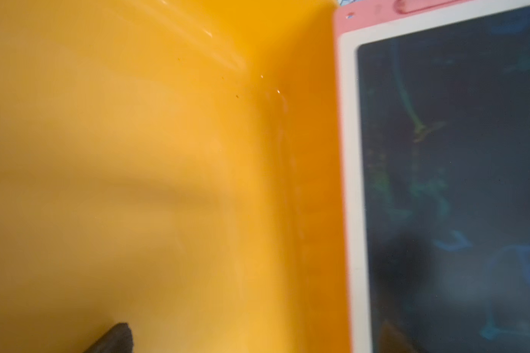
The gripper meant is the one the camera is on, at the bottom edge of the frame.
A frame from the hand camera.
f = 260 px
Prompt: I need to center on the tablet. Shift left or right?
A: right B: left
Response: A

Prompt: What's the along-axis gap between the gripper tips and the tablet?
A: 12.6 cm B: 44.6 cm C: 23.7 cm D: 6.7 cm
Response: D

